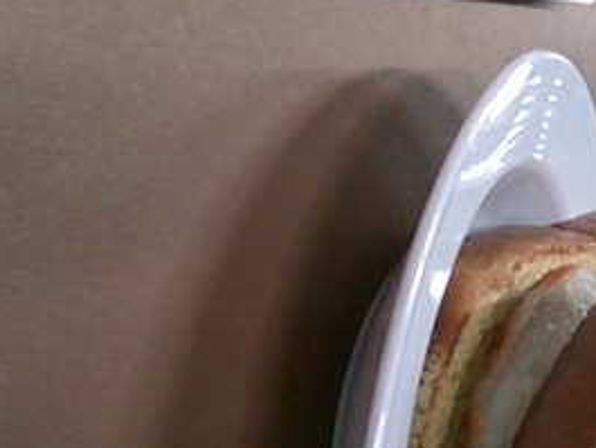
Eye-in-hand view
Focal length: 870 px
By my estimate, the plate at [527, 138] is 22.2 cm from the camera.
Between the point at [77, 10] and the point at [244, 293], the nearer to the camera turns out to be the point at [77, 10].
Of the point at [59, 354] and the point at [556, 325], the shallower in depth is the point at [59, 354].
Seen from the camera, the point at [66, 194] lies at a depth of 13.2 cm.
The distance from the camera to the point at [48, 97] is 12.8 cm.
The vector from the point at [48, 97] to the point at [66, 194] has a length of 1.4 cm.
The estimated depth of the point at [140, 199] from the camera is 14.6 cm.
A string stretched from the plate at [527, 138] to the point at [77, 10] would measure 12.8 cm.
